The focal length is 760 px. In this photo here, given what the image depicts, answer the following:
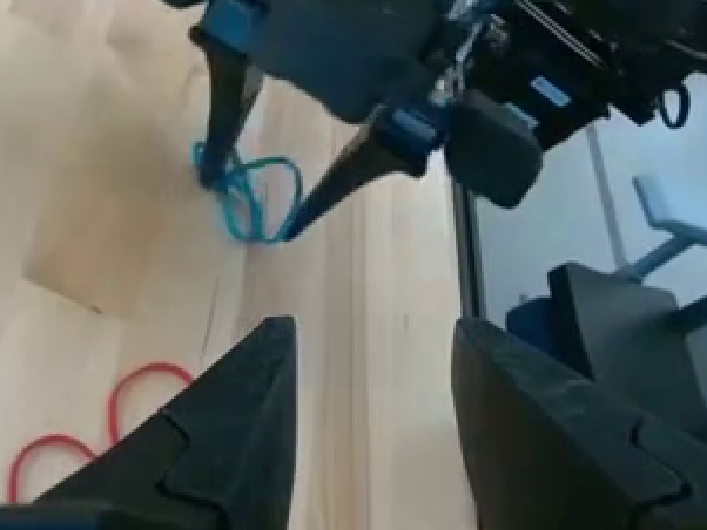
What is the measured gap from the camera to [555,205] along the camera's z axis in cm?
246.9

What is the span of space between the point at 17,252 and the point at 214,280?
0.085 meters

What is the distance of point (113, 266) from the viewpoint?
296 mm

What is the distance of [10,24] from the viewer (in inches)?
12.36

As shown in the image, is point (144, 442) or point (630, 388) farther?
point (630, 388)

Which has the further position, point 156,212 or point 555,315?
point 555,315

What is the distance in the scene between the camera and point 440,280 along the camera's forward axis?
433 millimetres

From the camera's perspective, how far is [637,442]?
2.81 inches

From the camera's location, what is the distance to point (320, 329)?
35.5 cm

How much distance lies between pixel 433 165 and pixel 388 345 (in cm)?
15.0

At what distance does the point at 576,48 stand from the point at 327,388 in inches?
19.46

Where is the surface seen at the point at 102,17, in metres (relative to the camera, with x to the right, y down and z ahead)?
(-0.121, -0.119, 0.352)

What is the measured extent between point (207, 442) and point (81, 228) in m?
0.246

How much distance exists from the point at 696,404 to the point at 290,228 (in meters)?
1.246

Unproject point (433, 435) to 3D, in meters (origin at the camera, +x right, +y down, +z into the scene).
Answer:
(0.037, 0.081, 0.373)

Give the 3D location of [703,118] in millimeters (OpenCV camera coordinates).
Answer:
(1761, -746, 3892)

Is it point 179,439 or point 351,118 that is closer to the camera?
point 179,439

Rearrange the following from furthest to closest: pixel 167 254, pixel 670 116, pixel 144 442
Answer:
pixel 670 116
pixel 167 254
pixel 144 442

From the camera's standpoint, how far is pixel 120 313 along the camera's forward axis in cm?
28.9

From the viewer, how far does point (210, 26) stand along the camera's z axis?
1.013ft

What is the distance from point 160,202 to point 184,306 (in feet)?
0.160

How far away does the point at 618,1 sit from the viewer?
0.806 ft

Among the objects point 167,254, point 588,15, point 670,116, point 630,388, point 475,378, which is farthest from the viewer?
point 630,388
